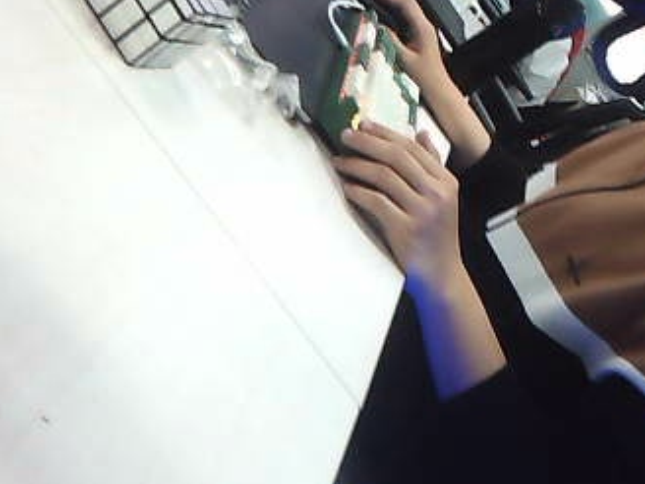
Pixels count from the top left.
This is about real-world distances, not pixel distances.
The direct distance between the spot at (174, 357) and the spot at (402, 274) works out to 35.3 centimetres.
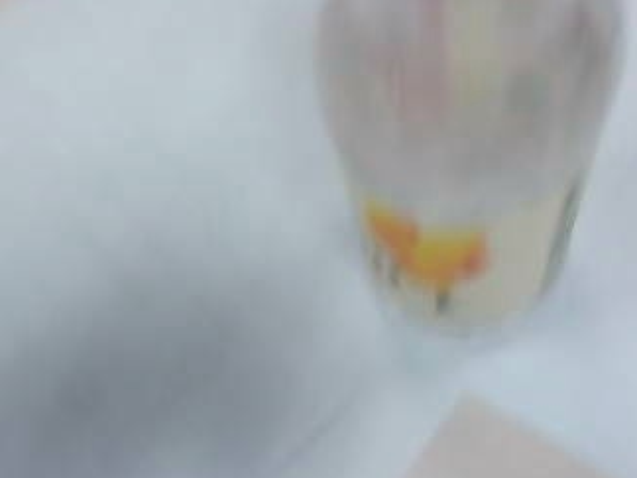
The direct distance between the bottle at (470, 89) and the spot at (65, 225) works out to 20.5 centimetres.
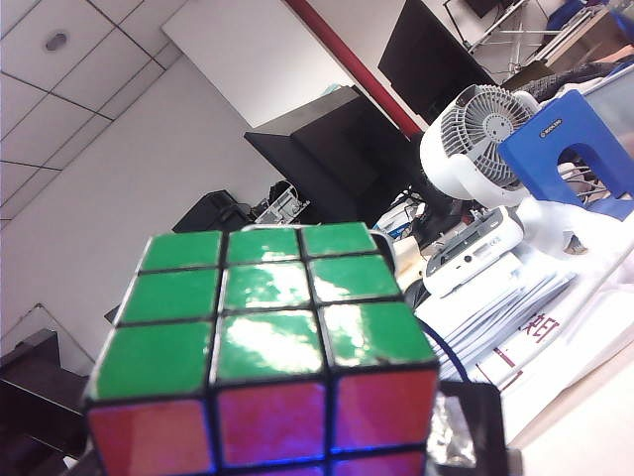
The direct distance between the spot at (301, 204) and the cube at (264, 336) works out to 313.0 centimetres.
